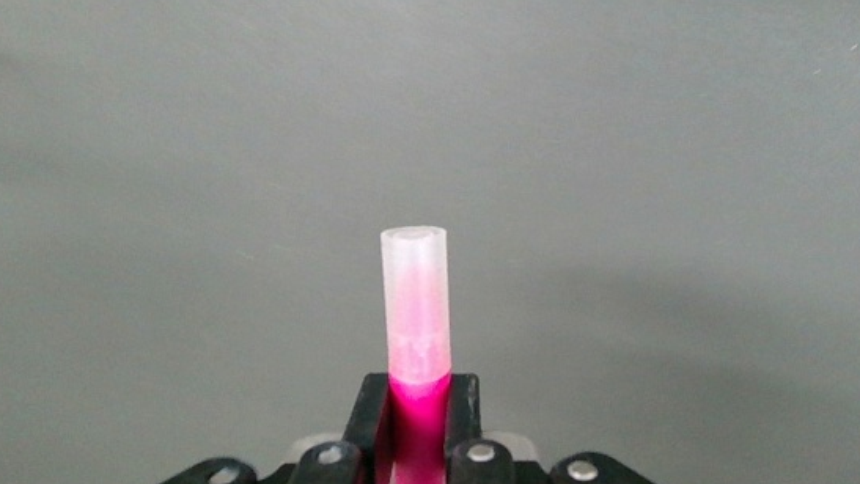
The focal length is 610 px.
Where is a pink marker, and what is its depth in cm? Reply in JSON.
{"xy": [415, 277], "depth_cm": 14.2}
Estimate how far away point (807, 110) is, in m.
0.37
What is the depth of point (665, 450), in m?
0.42
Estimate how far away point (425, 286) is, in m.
0.14
